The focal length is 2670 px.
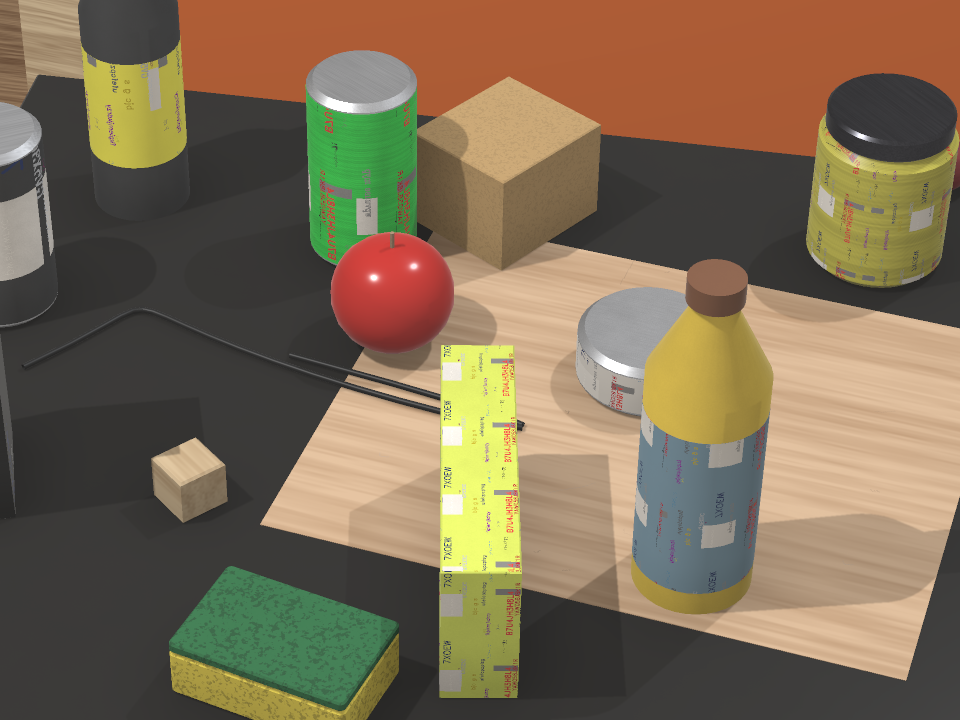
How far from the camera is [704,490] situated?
1352mm

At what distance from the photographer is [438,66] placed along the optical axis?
190.9 centimetres

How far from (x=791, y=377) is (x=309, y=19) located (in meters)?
0.52

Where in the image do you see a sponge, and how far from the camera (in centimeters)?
(282, 652), 133.2 centimeters

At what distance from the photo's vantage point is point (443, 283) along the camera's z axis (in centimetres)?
154.5

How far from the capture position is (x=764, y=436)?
4.441 feet

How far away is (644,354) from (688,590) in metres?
0.18

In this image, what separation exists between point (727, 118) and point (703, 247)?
25.8 cm

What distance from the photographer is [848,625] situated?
4.600 ft

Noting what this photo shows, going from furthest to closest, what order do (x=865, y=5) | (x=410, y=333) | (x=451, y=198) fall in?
(x=865, y=5), (x=451, y=198), (x=410, y=333)

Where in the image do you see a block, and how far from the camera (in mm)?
[189, 479], 1441 mm

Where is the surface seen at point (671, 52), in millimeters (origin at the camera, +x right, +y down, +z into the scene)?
(134, -215, 1869)

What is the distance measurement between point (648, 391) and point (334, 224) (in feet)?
1.11

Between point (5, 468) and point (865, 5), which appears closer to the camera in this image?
point (5, 468)

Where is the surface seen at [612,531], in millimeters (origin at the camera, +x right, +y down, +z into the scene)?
(72, 93, 1456)

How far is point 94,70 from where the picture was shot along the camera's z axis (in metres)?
1.61

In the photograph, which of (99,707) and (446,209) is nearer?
(99,707)

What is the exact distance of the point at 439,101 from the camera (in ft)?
6.32

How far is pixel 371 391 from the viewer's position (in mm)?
1540
